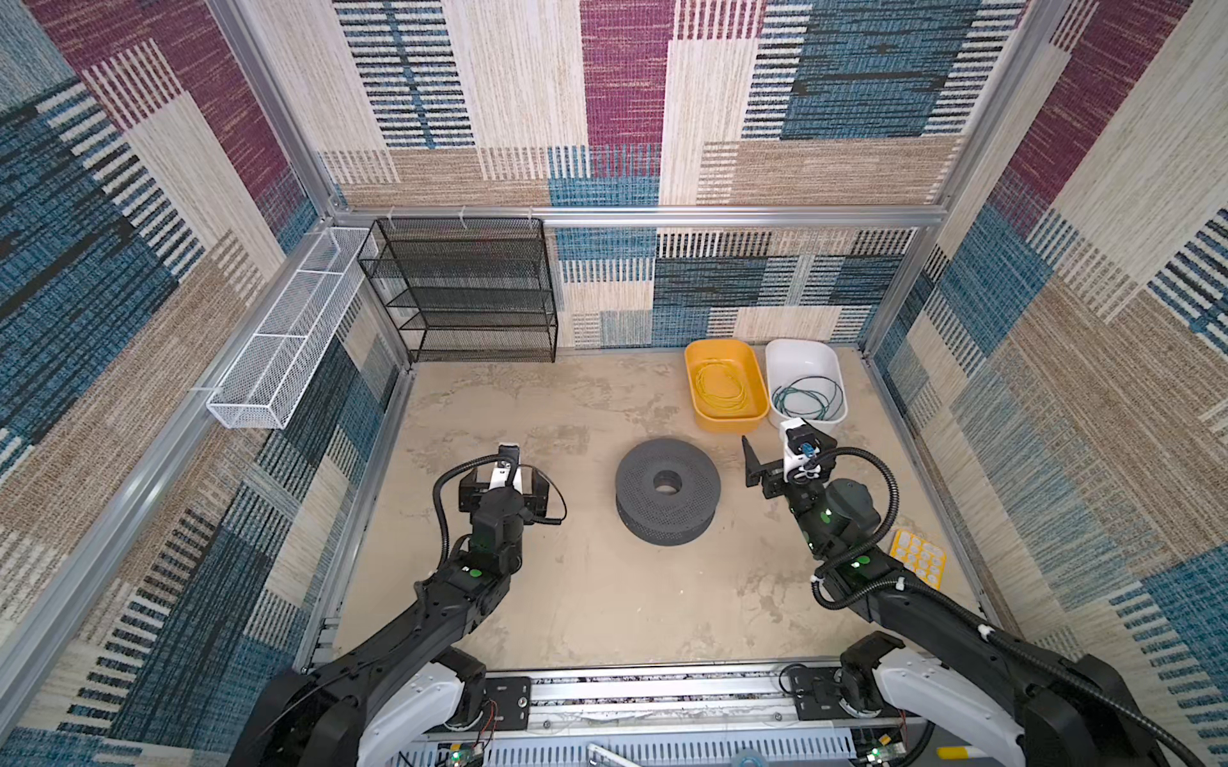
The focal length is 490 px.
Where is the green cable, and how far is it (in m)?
(808, 397), 1.136 m
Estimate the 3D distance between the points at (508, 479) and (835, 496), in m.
0.44
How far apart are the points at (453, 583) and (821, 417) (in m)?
0.86
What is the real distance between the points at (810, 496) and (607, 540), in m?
0.39
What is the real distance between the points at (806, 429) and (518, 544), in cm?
48.0
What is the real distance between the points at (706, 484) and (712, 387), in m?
0.30
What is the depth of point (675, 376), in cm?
118.4
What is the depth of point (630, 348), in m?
1.28
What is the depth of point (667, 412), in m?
1.11
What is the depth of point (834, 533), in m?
0.62
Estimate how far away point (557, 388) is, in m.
1.17
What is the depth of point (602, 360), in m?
1.24
